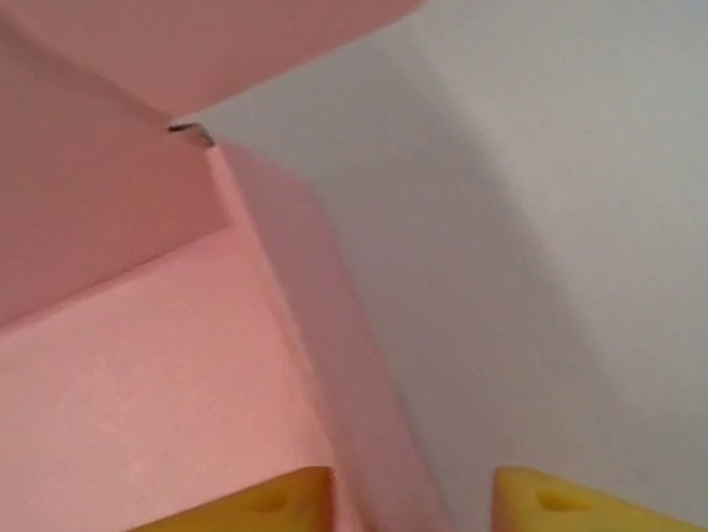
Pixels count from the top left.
[request] Which is the closer of the two, the point at x=656, y=314 or the point at x=92, y=385? Return JSON.
[reply] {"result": "point at x=656, y=314"}
[request] Which is the closer of the two, the point at x=2, y=519 or the point at x=670, y=378? Return JSON.
[reply] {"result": "point at x=670, y=378"}
[request] How far does the point at x=618, y=311 lie from the point of view of this shot? (Unit: inches) Return JSON.
[reply] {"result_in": 4.2}
